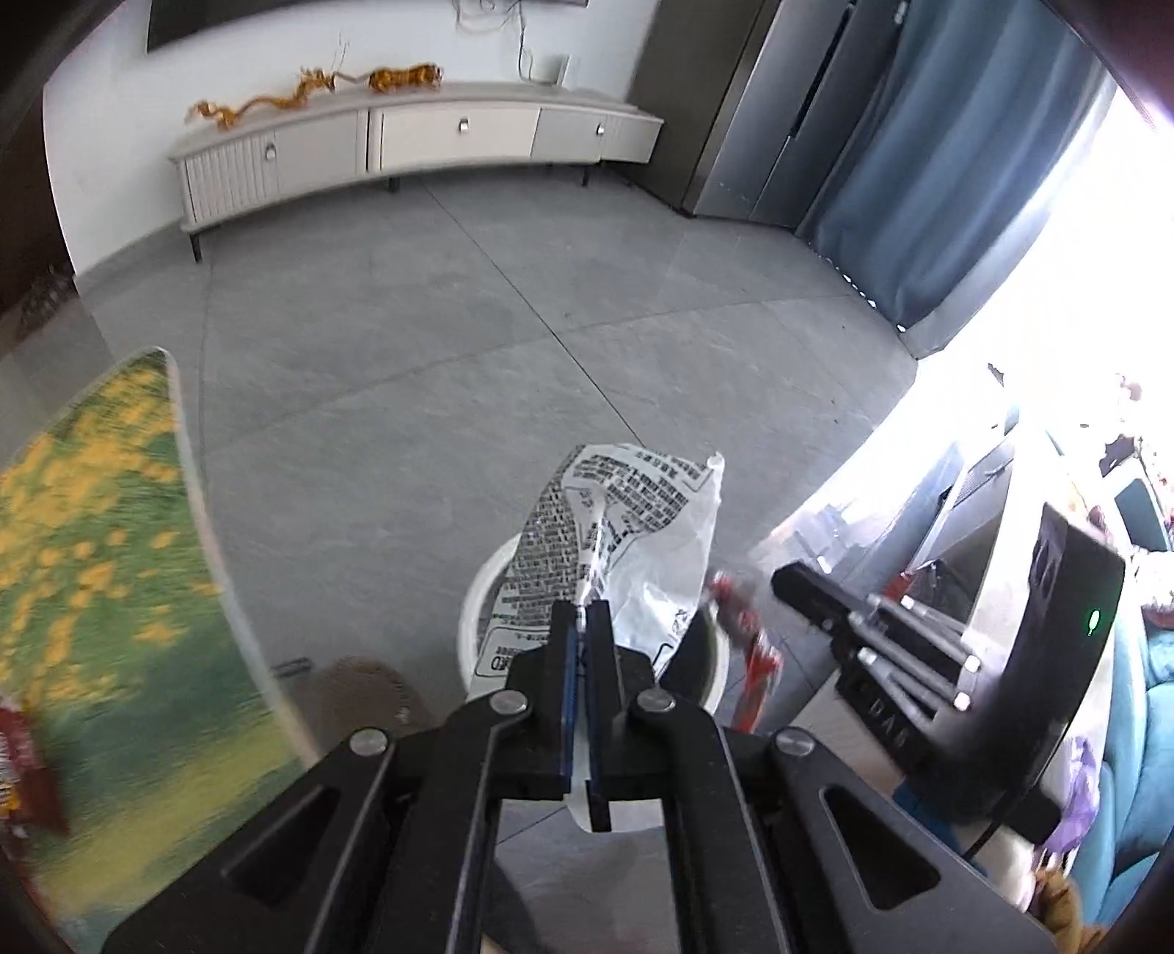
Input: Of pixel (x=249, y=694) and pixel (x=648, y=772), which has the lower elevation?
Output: Pixel (x=249, y=694)
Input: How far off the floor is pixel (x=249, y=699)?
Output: About 46.1cm
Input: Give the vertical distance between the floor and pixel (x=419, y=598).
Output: About 0.0cm
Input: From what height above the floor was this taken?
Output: About 63.7cm
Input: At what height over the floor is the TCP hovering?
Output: About 51.2cm
